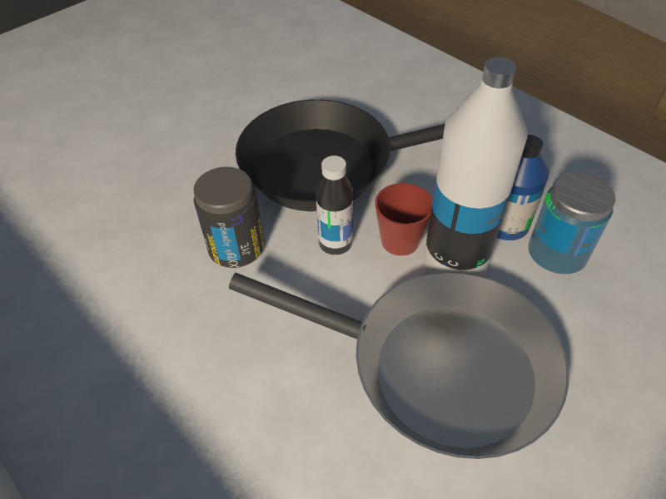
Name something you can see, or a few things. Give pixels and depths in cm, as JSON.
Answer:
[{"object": "bottle", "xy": [475, 174], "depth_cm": 62.7}, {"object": "cup", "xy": [402, 210], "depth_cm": 83.2}, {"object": "pan", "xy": [449, 360], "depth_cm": 71.1}]

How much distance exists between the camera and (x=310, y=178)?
919 mm

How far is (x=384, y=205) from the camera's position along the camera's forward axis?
31.96 inches

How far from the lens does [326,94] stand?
106.4 cm

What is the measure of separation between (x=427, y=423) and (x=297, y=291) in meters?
0.243

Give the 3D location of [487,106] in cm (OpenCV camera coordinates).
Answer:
(15.5, -14.3, 58.8)

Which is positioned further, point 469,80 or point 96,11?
point 96,11

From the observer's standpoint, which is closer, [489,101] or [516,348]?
[489,101]

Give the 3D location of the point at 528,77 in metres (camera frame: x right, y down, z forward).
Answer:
(0.894, -0.787, 2.679)

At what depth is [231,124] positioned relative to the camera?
3.327 ft

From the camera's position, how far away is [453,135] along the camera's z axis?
61.9 centimetres

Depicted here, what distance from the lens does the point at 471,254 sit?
0.730m

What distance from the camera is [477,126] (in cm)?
59.8

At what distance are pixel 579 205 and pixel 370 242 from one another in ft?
0.922

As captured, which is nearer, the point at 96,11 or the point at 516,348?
the point at 516,348

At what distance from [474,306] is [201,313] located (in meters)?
0.355

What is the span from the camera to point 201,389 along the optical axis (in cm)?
69.7

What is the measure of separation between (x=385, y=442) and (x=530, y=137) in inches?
16.46
